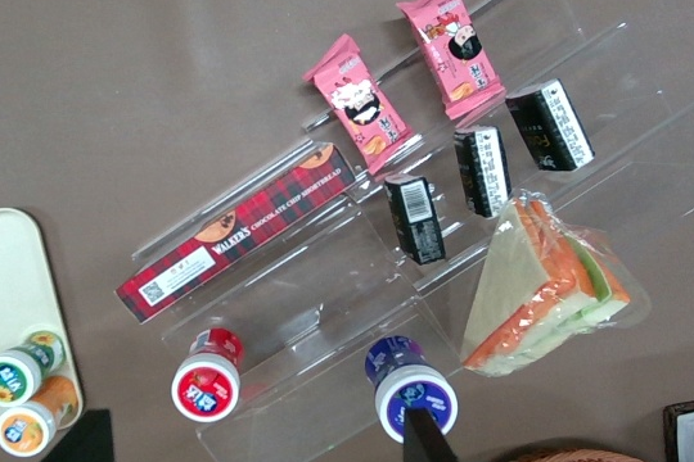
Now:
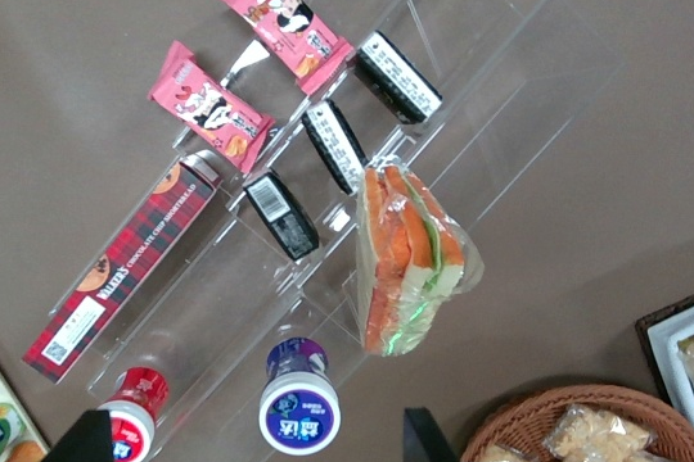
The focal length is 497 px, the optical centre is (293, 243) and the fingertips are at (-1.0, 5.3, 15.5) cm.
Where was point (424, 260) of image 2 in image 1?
[589, 290]
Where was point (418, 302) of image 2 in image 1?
[553, 328]
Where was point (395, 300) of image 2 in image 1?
[530, 323]
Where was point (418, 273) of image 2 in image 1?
[580, 300]
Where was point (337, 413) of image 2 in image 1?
[454, 413]
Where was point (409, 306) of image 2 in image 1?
[541, 330]
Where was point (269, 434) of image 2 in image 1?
[386, 417]
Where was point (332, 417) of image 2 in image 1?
[449, 415]
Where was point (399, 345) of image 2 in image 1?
[499, 367]
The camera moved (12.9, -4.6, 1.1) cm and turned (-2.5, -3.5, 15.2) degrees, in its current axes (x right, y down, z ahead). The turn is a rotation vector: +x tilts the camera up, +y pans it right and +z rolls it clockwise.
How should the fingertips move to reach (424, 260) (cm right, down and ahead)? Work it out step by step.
In image 1: (589, 290)
Lens distortion: small
Corrected for the turn = (589, 290) rotated by (2.5, 3.5, -15.2) degrees = (631, 183)
Disparity in x = 631 - 424 = 207 px
Pixels from centre = 631 - 293 = 338 px
Depth = (focal length * move right - pixels from centre * move ahead) / disparity = (497 * 12.9 - 338 * 1.1) / 207 = (6411.3 - 371.8) / 207 = 6039.5 / 207 = 29.2 cm
Right of the camera = (x - centre x) * depth / focal length = (424 - 293) * 29.2 / 497 = 7.7 cm
Down from the camera = (y - centre y) * depth / focal length = (260 - 243) * 29.2 / 497 = 1.0 cm
Offset = (right, down, depth) - fingertips = (7.7, 1.0, 29.2) - (-1.0, 5.3, 15.5) = (8.7, -4.3, 13.7) cm
Between the fingers? no
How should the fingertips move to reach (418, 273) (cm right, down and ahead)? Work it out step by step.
In image 1: (580, 300)
Lens distortion: small
Corrected for the turn = (580, 300) rotated by (2.5, 3.5, -15.2) degrees = (624, 196)
Disparity in x = 624 - 418 = 206 px
Pixels from centre = 624 - 293 = 331 px
Depth = (focal length * move right - pixels from centre * move ahead) / disparity = (497 * 12.9 - 331 * 1.1) / 206 = (6411.3 - 364.1) / 206 = 6047.2 / 206 = 29.4 cm
Right of the camera = (x - centre x) * depth / focal length = (418 - 293) * 29.4 / 497 = 7.4 cm
Down from the camera = (y - centre y) * depth / focal length = (273 - 243) * 29.4 / 497 = 1.8 cm
Offset = (right, down, depth) - fingertips = (7.4, 1.8, 29.4) - (-1.0, 5.3, 15.5) = (8.4, -3.5, 13.9) cm
Between the fingers? no
